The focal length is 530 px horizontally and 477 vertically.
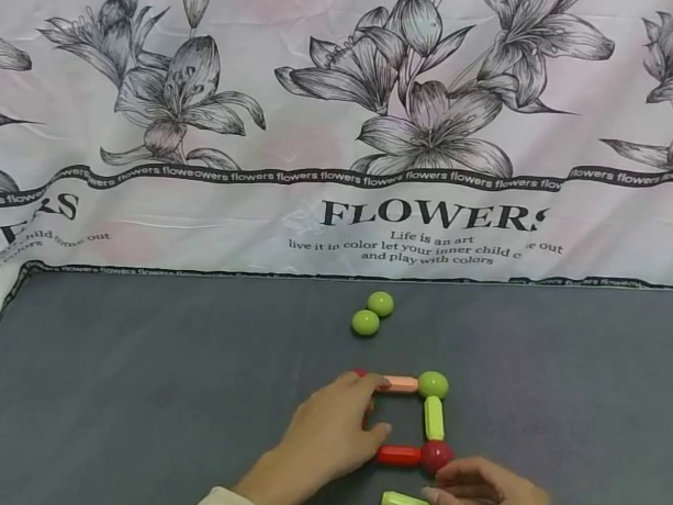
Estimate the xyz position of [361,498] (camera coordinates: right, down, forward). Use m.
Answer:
(0.024, 0.265, 0.551)

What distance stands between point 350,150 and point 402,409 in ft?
1.078

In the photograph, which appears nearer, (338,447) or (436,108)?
(338,447)

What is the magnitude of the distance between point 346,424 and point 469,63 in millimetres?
404

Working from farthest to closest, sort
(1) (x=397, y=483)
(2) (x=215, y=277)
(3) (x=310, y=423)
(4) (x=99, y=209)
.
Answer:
(2) (x=215, y=277) → (4) (x=99, y=209) → (1) (x=397, y=483) → (3) (x=310, y=423)

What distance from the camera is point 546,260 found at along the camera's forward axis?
2.405ft

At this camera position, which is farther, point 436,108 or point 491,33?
point 436,108

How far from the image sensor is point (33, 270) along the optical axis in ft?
2.552

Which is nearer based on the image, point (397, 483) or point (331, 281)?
point (397, 483)

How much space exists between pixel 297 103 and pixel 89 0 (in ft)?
0.757

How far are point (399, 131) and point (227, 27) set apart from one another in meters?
0.218

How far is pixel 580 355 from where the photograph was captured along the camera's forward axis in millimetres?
686

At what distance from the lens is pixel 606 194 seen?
66.5cm

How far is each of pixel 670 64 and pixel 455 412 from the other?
484 millimetres

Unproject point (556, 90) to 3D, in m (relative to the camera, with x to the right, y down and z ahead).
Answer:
(0.236, -0.192, 0.556)

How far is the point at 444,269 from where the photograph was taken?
0.757m

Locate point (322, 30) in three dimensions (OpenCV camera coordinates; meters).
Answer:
(-0.014, -0.242, 0.505)

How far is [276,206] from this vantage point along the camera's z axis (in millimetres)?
677

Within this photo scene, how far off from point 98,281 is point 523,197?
1.950 feet

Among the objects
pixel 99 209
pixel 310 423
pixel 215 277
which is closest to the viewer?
pixel 310 423

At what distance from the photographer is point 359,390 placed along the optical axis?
1.735ft

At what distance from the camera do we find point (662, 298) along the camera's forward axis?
0.767 meters

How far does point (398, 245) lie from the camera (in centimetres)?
72.8
